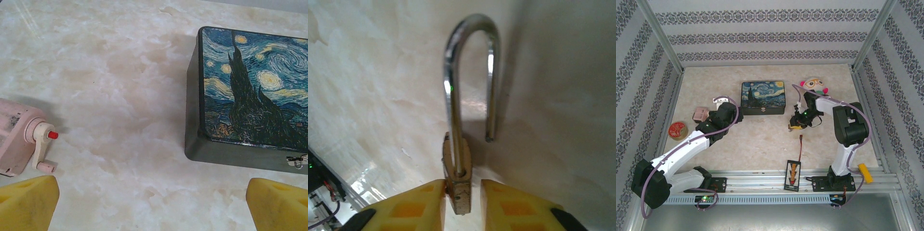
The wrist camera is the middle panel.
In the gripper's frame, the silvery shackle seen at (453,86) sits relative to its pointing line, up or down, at 5.6 cm up.
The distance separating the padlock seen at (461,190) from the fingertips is 1.2 cm.
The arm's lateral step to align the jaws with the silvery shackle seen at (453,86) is 0.3 cm to the left.
